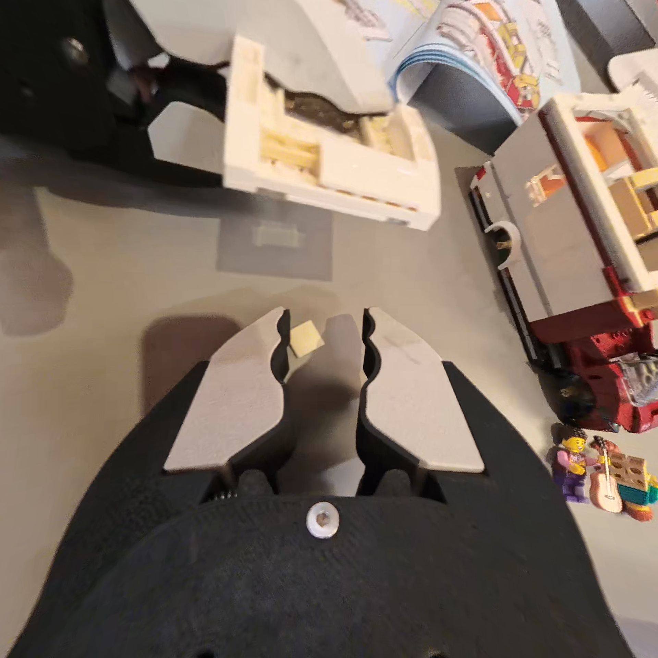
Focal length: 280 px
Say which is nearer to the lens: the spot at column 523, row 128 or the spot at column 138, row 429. the spot at column 138, row 429
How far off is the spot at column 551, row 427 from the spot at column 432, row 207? 17.8 cm
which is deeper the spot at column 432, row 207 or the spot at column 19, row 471 the spot at column 19, row 471
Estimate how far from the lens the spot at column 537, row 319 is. 17.6 cm
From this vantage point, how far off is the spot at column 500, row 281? 19.7 cm
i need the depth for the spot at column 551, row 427 17.9 cm
